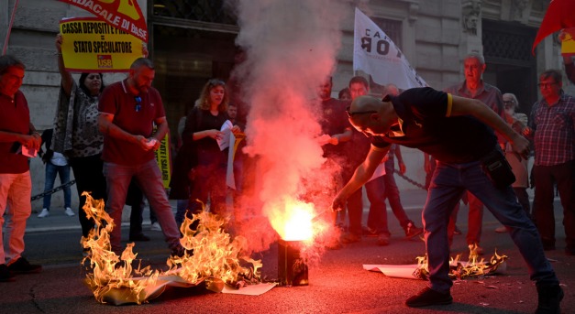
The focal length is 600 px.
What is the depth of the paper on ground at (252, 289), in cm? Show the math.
Endpoints: (221, 292), (273, 288)
Real size ~ 37.1 cm
Size in the image = sqrt((273 - 221)**2 + (292 - 288)**2) = 52 px
Distance = focal length * real size / size in the image = 600 * 37.1 / 52 = 428.1 cm
